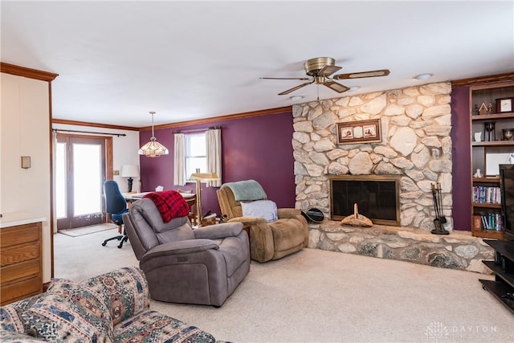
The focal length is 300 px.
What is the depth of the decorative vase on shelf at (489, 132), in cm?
371.7
